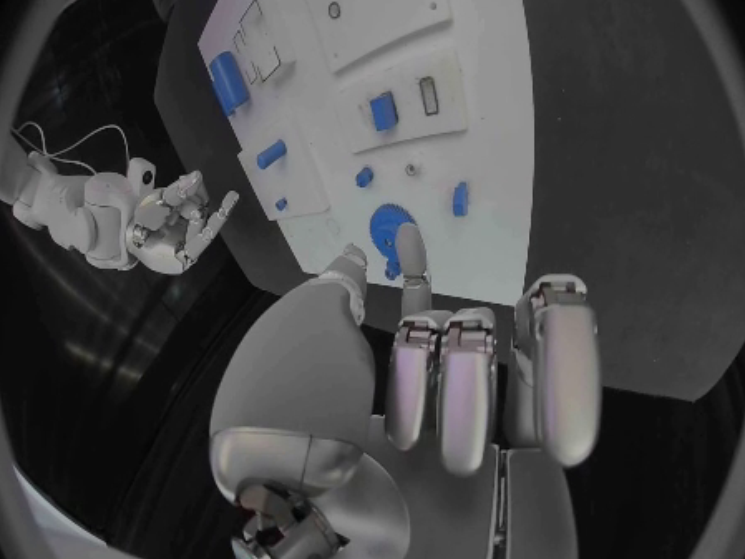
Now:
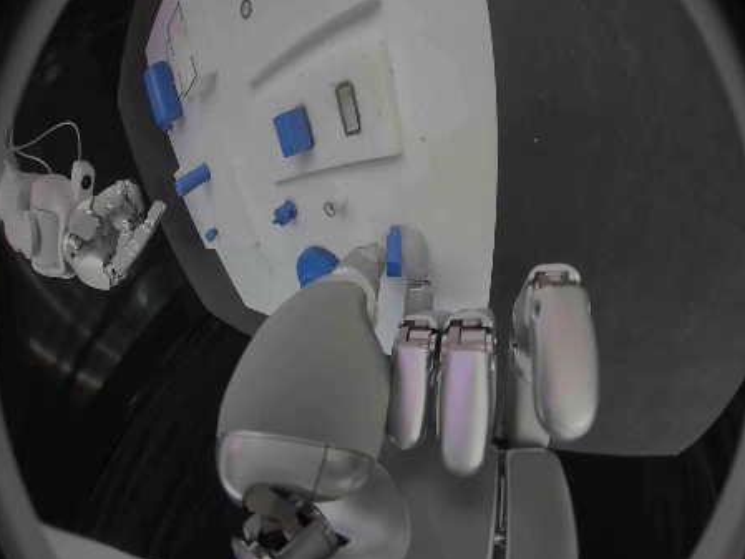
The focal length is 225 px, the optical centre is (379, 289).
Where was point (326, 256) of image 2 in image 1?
[398, 211]
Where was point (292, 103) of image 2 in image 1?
[380, 90]
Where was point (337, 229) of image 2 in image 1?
[410, 188]
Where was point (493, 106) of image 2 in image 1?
[530, 97]
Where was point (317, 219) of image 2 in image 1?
[393, 181]
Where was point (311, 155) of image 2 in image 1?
[395, 129]
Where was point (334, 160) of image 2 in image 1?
[414, 133]
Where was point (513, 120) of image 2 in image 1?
[543, 105]
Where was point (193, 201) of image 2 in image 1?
[264, 176]
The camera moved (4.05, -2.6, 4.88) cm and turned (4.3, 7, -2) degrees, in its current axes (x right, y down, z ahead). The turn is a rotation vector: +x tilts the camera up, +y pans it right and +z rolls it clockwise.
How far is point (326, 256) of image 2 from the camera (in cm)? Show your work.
In image 1: (398, 211)
Lens distortion: too large to triangulate
Depth by eye: about 18.6 cm
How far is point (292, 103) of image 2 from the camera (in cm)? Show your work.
In image 1: (380, 90)
Lens distortion: too large to triangulate
Depth by eye: about 11.8 cm
